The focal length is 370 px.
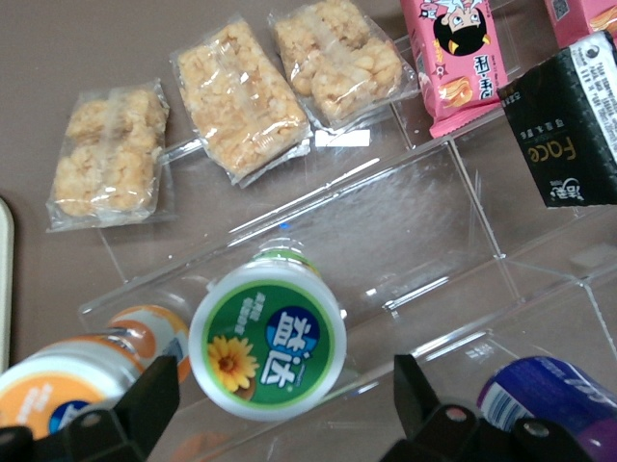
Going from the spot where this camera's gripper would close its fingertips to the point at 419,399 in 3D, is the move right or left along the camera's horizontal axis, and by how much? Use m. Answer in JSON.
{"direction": "right", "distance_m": 0.040}

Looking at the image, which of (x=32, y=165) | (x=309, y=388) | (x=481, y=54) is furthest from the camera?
(x=32, y=165)

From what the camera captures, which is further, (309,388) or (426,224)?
(426,224)

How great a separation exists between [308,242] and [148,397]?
0.634 feet

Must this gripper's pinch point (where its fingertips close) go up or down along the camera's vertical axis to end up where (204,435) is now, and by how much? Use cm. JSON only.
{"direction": "down", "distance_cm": 11.2}

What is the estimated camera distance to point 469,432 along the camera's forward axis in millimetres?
89

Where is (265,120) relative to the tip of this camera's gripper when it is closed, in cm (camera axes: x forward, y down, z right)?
(8.9, -12.6, -2.1)

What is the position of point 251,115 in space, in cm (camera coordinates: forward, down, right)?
(25.0, -7.9, -4.2)

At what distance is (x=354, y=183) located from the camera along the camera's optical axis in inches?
11.66

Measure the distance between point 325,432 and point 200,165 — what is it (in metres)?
0.238

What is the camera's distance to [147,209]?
244 mm

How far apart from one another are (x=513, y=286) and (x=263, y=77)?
25.2 cm

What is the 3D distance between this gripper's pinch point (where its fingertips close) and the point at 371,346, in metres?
0.160

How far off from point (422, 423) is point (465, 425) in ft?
0.047

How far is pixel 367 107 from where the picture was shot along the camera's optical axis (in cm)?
24.6

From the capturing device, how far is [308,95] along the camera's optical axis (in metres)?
0.260

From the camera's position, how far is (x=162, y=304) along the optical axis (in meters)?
0.295

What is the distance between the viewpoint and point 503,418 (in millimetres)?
134

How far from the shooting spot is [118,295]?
0.964 ft

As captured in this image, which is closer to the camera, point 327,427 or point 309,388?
point 309,388

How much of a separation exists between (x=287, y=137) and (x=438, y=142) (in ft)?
0.421

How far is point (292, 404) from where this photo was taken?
0.128 metres

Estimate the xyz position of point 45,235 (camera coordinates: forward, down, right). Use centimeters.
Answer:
(29.2, 0.3, -21.2)

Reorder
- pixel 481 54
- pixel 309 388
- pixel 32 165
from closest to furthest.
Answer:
pixel 309 388, pixel 481 54, pixel 32 165

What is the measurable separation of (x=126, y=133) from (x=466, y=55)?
23.0cm

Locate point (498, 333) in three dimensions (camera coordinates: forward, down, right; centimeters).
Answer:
(30.2, 8.4, 15.2)

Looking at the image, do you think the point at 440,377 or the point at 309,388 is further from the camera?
the point at 440,377
